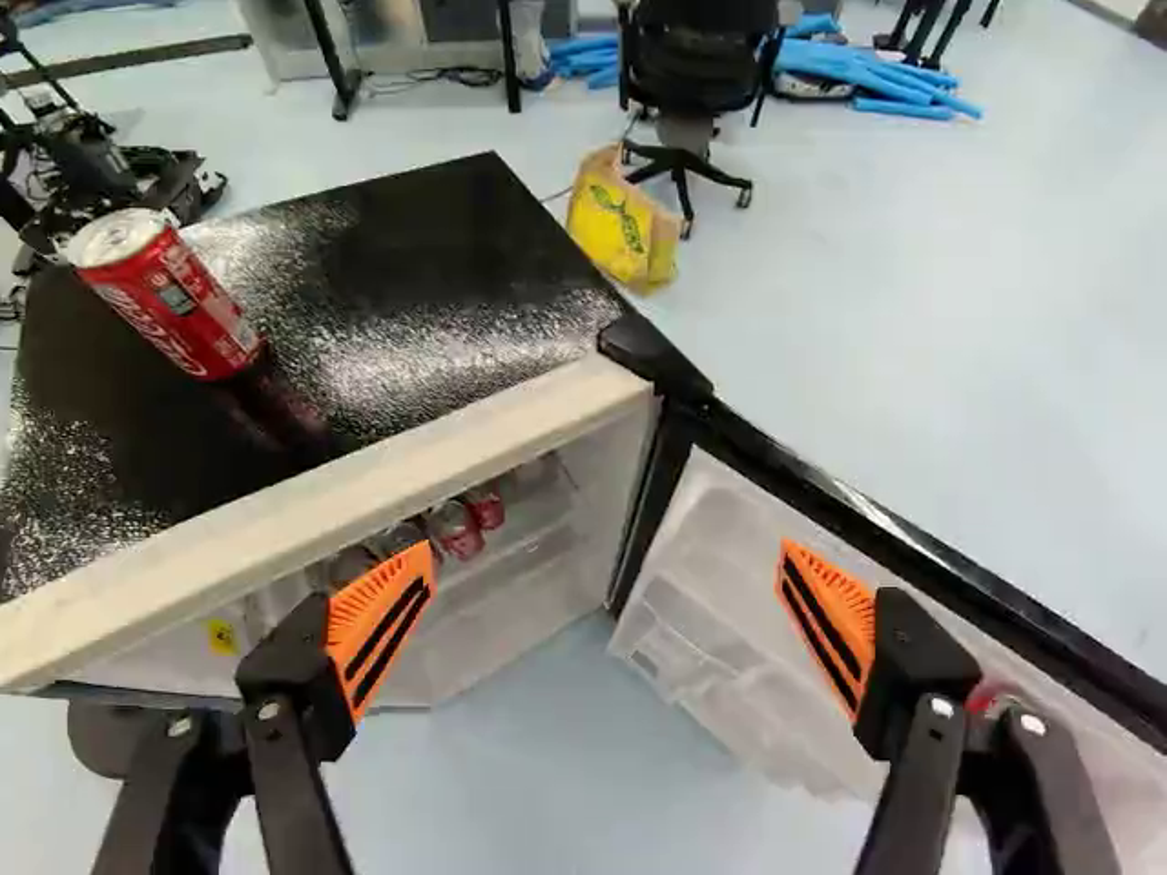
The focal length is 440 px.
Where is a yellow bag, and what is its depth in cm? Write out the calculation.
Pixel: (626, 232)
Opposite edges: (578, 171), (668, 280)
Apparent size = sqrt((668 - 578)^2 + (280 - 171)^2) = 141 px
Real size ≈ 50.1 cm
Distance = focal length * real size / apparent size = 440 * 50.1 / 141 = 156.3 cm
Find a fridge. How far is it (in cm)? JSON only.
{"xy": [650, 505], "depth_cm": 48.1}
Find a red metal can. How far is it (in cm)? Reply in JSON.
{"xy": [451, 524], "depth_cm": 57.8}
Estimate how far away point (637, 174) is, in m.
1.895
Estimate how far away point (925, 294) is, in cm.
167.4
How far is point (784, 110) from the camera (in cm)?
244.9
